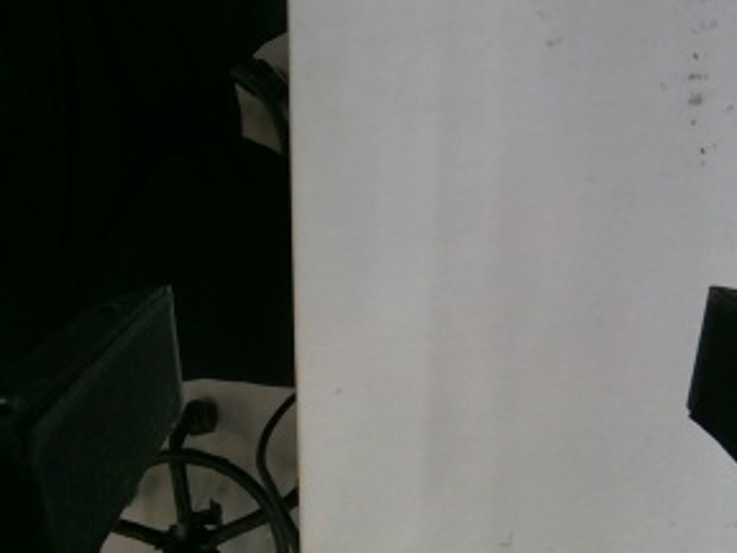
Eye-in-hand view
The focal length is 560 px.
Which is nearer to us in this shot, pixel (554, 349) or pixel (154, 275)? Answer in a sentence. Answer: Pretty sure it's pixel (554, 349).
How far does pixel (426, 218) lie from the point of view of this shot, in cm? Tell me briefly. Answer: Somewhere near 26.1 centimeters.
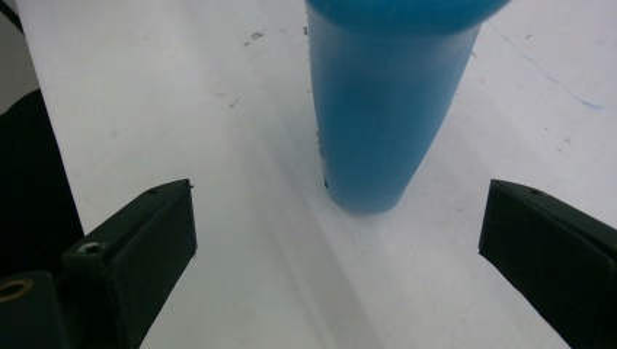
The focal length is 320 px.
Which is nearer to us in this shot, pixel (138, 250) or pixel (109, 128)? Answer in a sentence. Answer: Pretty sure it's pixel (138, 250).
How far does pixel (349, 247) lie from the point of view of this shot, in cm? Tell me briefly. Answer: Somewhere near 17.5 centimeters.
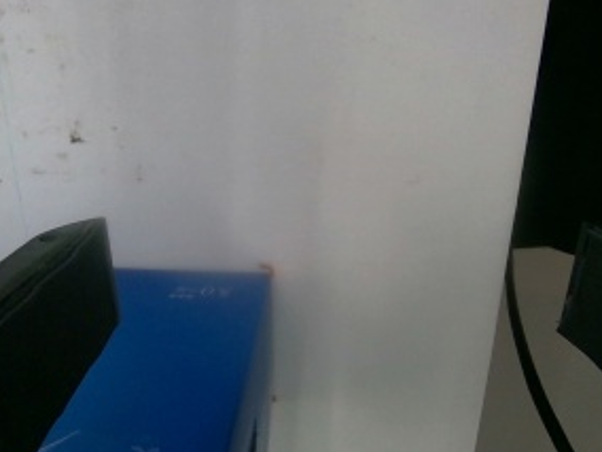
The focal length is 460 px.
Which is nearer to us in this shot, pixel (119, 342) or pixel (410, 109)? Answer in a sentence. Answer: Pretty sure it's pixel (119, 342).
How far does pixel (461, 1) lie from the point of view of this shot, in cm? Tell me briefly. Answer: Somewhere near 23.6 centimeters.
